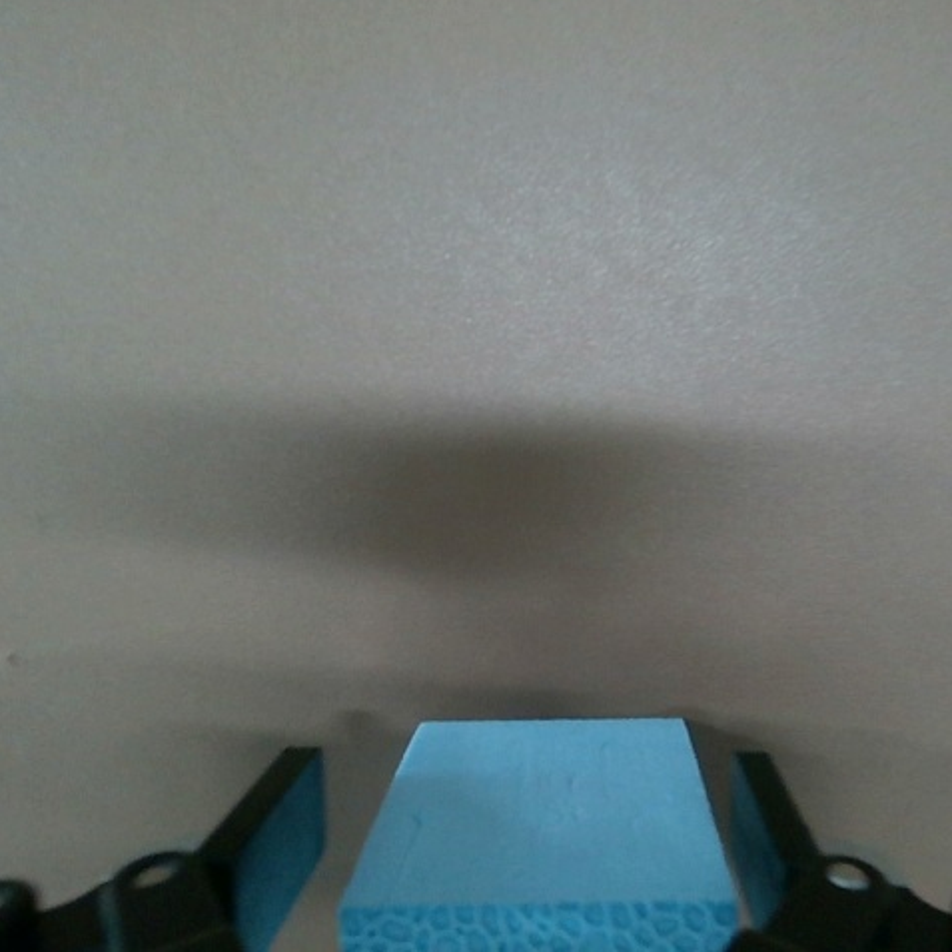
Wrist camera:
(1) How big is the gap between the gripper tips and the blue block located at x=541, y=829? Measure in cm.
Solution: 3.0 cm.
